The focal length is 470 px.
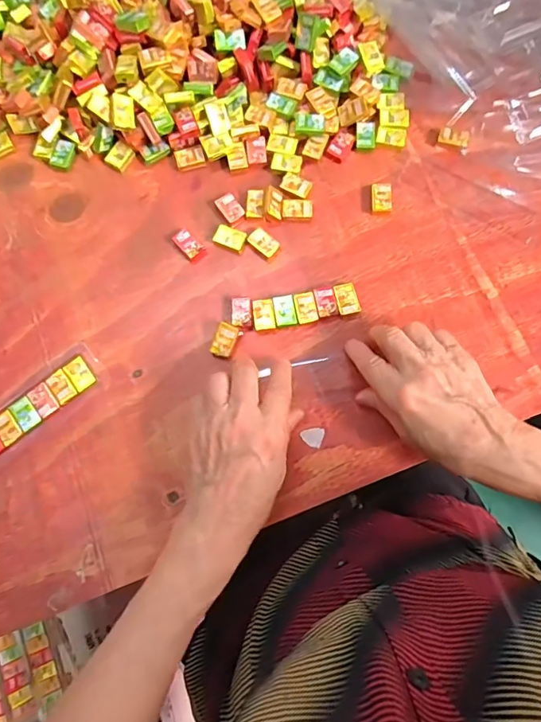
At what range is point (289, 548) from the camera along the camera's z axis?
457 mm

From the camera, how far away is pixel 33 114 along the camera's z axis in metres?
0.410

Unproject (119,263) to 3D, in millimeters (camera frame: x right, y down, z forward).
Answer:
(-129, -83, 407)

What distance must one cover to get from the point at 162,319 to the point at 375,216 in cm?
20.2

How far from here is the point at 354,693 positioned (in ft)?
0.818

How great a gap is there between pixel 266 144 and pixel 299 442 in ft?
0.858

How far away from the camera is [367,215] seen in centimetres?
41.0

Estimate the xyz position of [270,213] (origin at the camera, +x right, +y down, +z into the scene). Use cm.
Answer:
(0.0, -12.5, 40.2)

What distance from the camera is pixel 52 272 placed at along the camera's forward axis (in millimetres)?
406

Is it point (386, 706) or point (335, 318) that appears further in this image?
point (335, 318)

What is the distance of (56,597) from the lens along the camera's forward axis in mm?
350

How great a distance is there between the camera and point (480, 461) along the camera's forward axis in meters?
0.303

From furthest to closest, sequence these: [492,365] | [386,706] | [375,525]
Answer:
[375,525]
[492,365]
[386,706]

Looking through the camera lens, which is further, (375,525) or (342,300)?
(375,525)

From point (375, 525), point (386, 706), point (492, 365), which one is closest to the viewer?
point (386, 706)

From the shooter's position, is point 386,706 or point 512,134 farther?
point 512,134

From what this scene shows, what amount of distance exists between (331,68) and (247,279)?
0.202 metres

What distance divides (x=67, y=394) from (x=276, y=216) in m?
0.225

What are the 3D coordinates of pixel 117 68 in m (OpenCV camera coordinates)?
(-0.125, -0.239, 0.389)

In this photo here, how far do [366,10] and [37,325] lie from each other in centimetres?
40.1

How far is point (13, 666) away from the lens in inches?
23.67

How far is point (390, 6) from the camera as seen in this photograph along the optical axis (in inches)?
17.49

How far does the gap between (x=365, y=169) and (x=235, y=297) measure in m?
0.163
